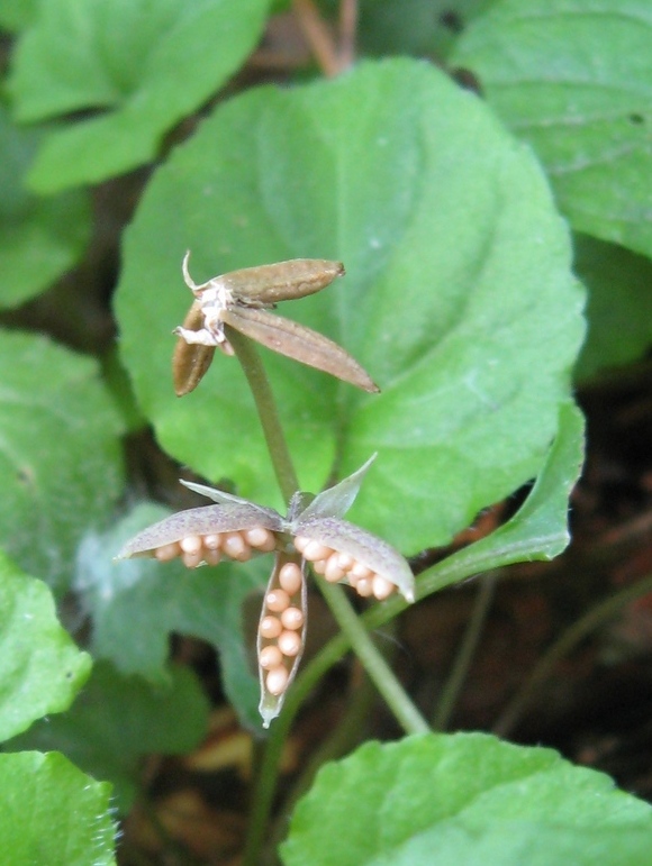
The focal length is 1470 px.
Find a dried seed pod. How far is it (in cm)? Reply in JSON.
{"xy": [281, 636], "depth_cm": 7.3}
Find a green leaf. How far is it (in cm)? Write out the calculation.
Position in the image: (394, 306)
Edge pixels: (225, 107), (515, 488)
Size in the image = sqrt((515 - 225)^2 + (488 - 107)^2) = 479 px
True size: about 3.2 cm
Depth = focal length * true size / size in the image = 1470 * 3.2 / 479 = 9.8 cm
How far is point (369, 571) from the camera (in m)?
0.070
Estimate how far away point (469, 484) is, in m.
0.091
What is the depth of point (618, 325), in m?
0.114
